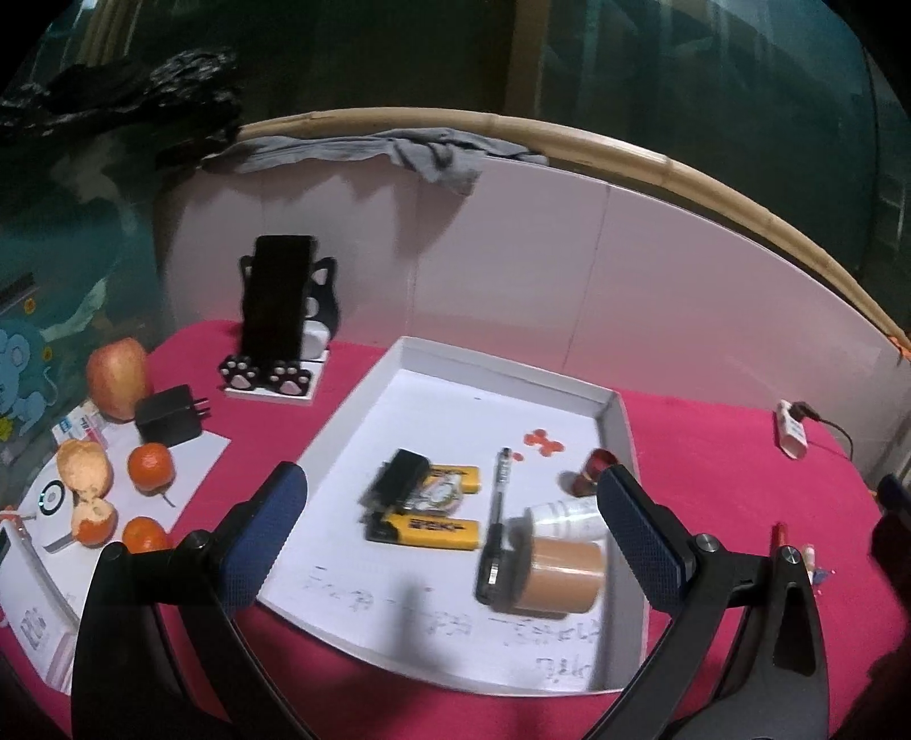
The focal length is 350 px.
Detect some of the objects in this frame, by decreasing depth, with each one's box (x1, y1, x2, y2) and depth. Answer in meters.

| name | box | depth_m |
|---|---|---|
| cat phone stand | [219, 235, 339, 403] | 0.326 |
| black smartphone | [241, 235, 316, 367] | 0.323 |
| gray cloth | [202, 128, 548, 195] | 0.294 |
| yellow utility knife | [423, 464, 481, 494] | 0.271 |
| black power adapter | [135, 384, 210, 447] | 0.236 |
| yellow utility knife | [367, 513, 479, 550] | 0.225 |
| black pen | [475, 448, 512, 605] | 0.215 |
| white cardboard box | [259, 338, 647, 696] | 0.184 |
| brown tape roll | [514, 537, 605, 614] | 0.171 |

